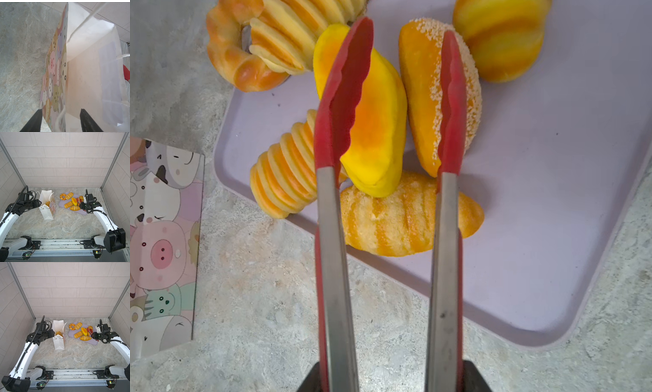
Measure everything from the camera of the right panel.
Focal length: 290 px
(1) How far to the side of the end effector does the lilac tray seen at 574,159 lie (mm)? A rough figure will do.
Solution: right 140 mm
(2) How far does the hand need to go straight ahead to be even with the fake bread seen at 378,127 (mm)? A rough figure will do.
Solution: 134 mm
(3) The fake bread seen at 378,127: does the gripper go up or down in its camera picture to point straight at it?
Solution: up
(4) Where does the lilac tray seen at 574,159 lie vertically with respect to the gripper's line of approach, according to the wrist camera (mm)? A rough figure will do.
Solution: up 24 mm
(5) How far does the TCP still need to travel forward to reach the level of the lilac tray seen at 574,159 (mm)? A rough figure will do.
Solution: 147 mm
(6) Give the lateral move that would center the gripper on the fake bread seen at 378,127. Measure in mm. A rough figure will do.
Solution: left 7 mm
